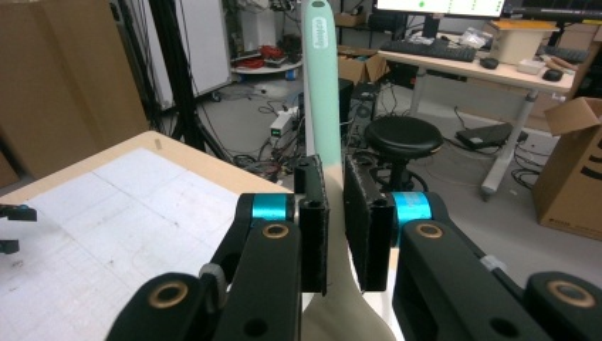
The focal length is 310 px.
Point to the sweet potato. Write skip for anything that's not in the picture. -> skip
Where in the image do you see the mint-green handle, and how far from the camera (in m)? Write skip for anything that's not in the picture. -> x=320, y=85, 0.11 m
